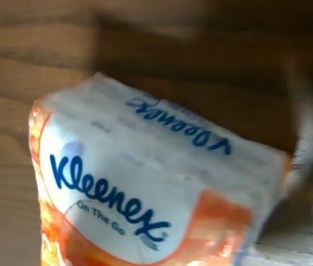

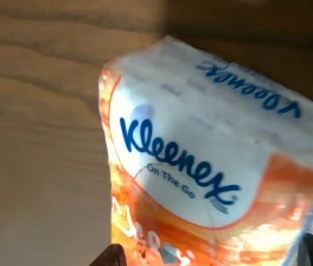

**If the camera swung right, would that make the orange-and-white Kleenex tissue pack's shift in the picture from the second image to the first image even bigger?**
yes

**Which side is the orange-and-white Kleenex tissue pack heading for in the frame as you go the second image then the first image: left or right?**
left

